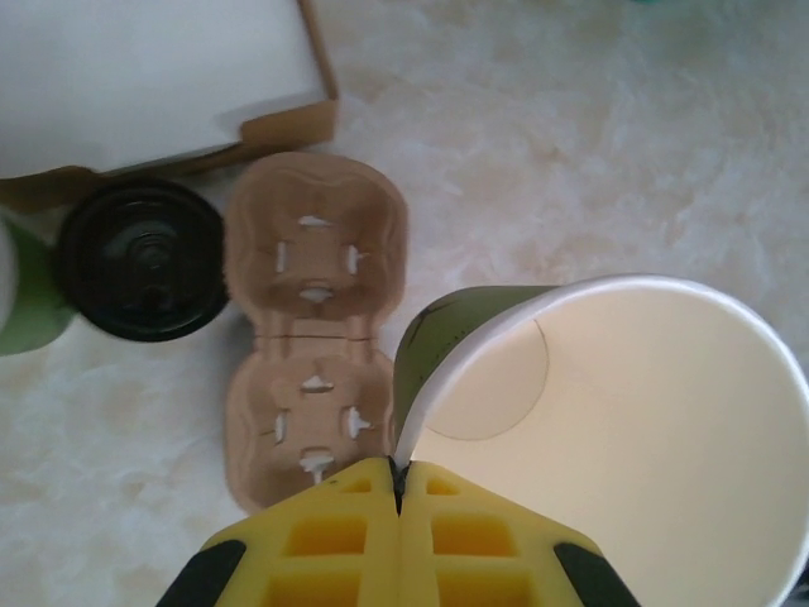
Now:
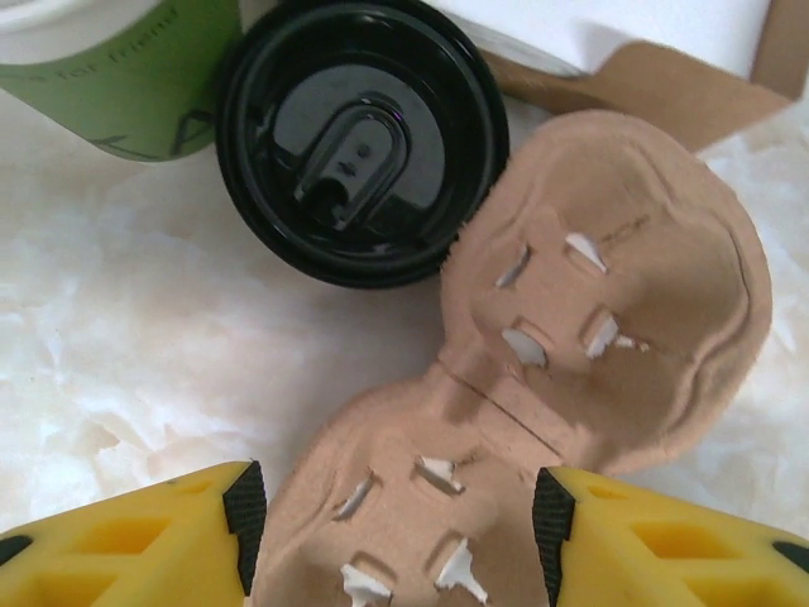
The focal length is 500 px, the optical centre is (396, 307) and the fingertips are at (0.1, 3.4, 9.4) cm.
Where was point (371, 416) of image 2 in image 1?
[243, 381]
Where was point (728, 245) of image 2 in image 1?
[364, 181]
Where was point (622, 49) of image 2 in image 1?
[239, 128]
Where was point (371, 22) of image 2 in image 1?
[110, 207]
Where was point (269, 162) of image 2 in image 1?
[114, 302]
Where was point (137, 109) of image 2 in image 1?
[33, 326]
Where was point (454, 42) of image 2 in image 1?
[156, 185]
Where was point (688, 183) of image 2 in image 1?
[320, 167]
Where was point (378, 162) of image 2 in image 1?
[165, 264]
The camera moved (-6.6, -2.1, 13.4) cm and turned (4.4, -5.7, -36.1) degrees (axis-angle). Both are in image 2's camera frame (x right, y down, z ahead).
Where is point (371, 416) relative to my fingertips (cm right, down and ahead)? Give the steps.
Same point in image 1: (243, 381)
Lens distortion: small
Without the rotation = (243, 381) rotated by (-4.4, 5.7, 36.1) degrees = (267, 328)
Disparity in x = 267 - 371 = -104 px
Pixels from centre = 267 - 396 = -129 px
Depth = (focal length · move right - pixels from centre · move ahead) / disparity = (500 · (-6.6) - (-129) · 13.4) / (-104) = (-3300 - (-1728.6)) / (-104) = -1571.4 / (-104) = 15.1 cm
Right of the camera = (x - centre x) · depth / focal length = (371 - 396) · 15.1 / 500 = -0.8 cm
Down from the camera = (y - centre y) · depth / focal length = (416 - 307) · 15.1 / 500 = 3.3 cm
Offset = (right, down, depth) - fingertips = (-0.8, 3.3, 15.1) - (0.1, 3.4, 9.4) = (-0.9, -0.1, 5.7) cm
Between the fingers? no
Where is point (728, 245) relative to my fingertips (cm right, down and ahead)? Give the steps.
Same point in image 1: (364, 181)
Lens distortion: small
Without the rotation = (364, 181) rotated by (-4.4, 5.7, 36.1) degrees = (479, 238)
Disparity in x = 479 - 728 = -249 px
Pixels from centre = 479 - 396 = 83 px
Depth = (focal length · move right - pixels from centre · move ahead) / disparity = (500 · (-6.6) - 83 · 13.4) / (-249) = (-3300 - 1112.2) / (-249) = -4412.2 / (-249) = 17.7 cm
Right of the camera ≈ 12.0 cm
Down from the camera ≈ -2.2 cm
Offset = (right, down, depth) - fingertips = (12.0, -2.2, 17.7) - (0.1, 3.4, 9.4) = (11.9, -5.6, 8.3) cm
Between the fingers? no
